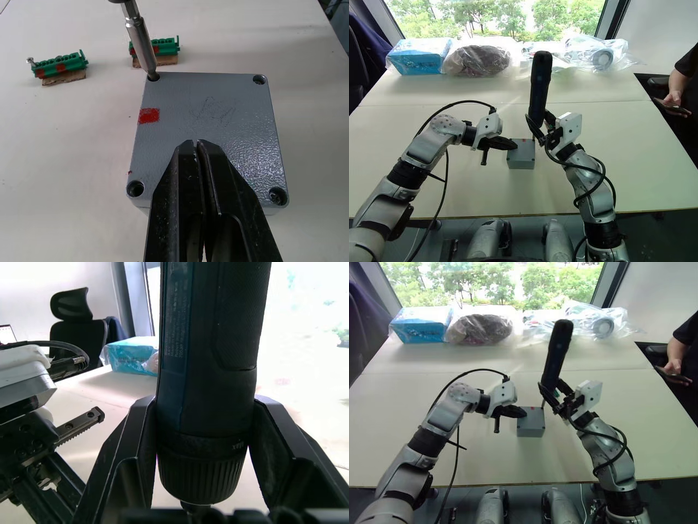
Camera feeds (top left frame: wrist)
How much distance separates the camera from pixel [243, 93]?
Pixel [243, 93] sits about 122 mm away.
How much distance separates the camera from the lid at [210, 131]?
The lid at [210, 131] sits about 105 mm away.
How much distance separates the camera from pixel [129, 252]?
Pixel [129, 252] sits about 133 mm away.
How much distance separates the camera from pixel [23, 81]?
Pixel [23, 81] sits about 209 mm away.
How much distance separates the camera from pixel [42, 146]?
Pixel [42, 146] sits about 171 mm away.
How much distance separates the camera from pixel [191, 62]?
Pixel [191, 62] sits about 213 mm away.
